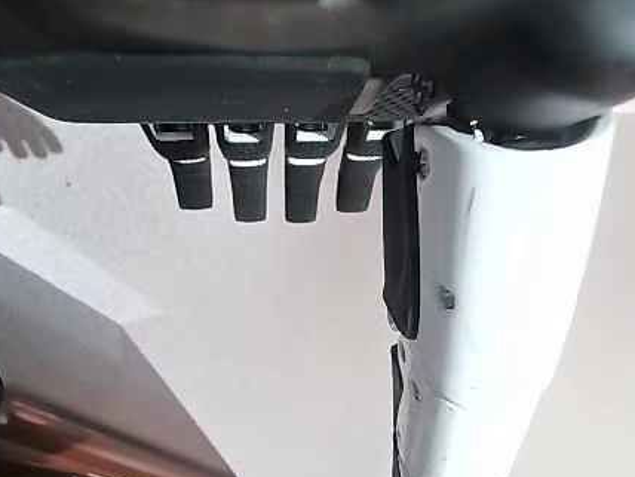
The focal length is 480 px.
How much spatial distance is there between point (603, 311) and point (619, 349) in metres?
0.103

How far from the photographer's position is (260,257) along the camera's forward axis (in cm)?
88.8

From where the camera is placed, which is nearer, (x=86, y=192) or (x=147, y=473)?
(x=147, y=473)

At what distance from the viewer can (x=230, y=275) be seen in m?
0.838

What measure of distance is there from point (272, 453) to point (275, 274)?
41.6 centimetres

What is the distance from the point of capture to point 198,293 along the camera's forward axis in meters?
0.790

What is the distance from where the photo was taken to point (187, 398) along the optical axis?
2.682ft

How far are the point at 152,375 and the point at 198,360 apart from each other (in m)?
0.229

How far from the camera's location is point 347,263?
1.115 meters

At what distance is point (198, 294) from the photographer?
0.790 meters

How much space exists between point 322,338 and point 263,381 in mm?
189

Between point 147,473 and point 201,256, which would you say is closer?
point 147,473

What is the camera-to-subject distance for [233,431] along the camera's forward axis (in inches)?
36.52

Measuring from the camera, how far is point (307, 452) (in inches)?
45.03

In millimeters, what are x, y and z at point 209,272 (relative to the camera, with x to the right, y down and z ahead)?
(-183, 58, 799)

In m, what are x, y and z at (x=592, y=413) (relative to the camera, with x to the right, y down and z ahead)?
(0.705, 0.453, 1.286)

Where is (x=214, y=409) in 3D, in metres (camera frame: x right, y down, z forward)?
(-0.192, 0.318, 0.874)

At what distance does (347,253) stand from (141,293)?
1.719 feet

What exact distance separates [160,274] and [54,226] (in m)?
0.181

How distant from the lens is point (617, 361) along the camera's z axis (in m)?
1.285
